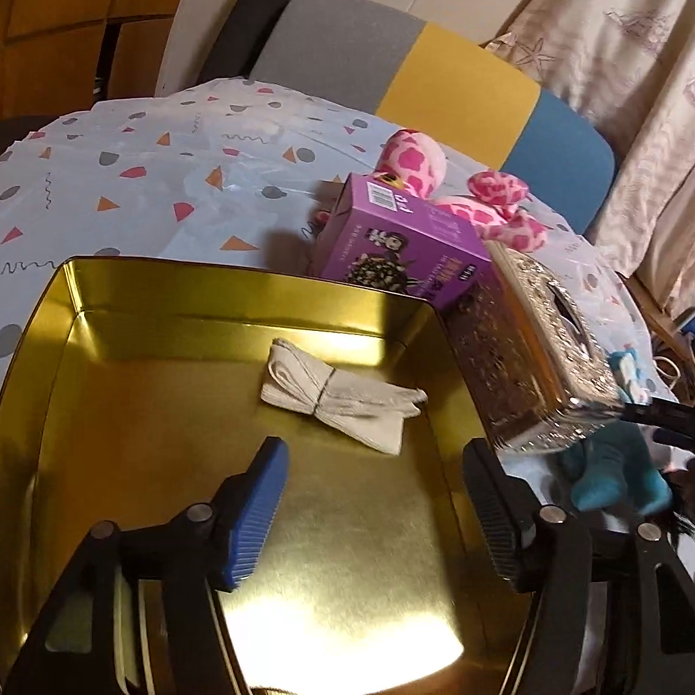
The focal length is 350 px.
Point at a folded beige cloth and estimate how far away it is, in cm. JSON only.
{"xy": [340, 402], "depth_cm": 21.5}
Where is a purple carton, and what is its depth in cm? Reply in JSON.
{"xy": [406, 243], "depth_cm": 23.5}
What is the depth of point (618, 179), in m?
0.830
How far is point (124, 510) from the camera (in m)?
0.138
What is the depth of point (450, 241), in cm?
24.0
